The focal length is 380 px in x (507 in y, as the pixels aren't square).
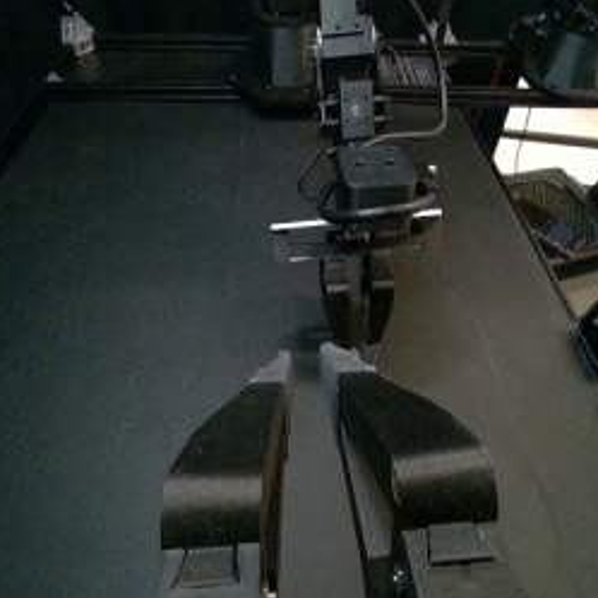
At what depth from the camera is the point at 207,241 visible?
463 mm

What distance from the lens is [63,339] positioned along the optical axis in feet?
1.240

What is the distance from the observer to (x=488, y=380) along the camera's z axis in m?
0.377

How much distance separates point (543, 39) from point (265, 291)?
27.21 inches

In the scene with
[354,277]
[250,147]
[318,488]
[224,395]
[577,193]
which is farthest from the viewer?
[577,193]

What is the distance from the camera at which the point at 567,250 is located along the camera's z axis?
2.522ft

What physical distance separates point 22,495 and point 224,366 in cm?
18.1

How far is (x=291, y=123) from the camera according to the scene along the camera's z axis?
61.8cm

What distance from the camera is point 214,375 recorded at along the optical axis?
0.364m

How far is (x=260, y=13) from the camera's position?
0.617 meters

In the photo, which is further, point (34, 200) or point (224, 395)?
point (34, 200)

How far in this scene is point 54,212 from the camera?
0.478 metres

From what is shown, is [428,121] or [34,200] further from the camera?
[428,121]

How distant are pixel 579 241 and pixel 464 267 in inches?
20.26

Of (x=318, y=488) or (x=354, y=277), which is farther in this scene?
(x=354, y=277)

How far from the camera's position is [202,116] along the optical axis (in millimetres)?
618

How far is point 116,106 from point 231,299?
0.391 metres

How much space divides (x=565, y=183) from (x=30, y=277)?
3.550 feet

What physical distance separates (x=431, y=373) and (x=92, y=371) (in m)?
0.334

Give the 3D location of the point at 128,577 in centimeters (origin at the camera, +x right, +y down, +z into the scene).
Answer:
(-12.6, 15.4, 27.2)

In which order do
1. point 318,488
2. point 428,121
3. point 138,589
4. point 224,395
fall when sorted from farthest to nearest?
point 428,121, point 224,395, point 318,488, point 138,589

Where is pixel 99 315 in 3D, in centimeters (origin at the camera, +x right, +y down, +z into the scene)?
(-21.2, 1.3, 39.6)

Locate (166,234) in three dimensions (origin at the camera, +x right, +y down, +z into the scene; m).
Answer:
(-0.164, -0.060, 0.466)
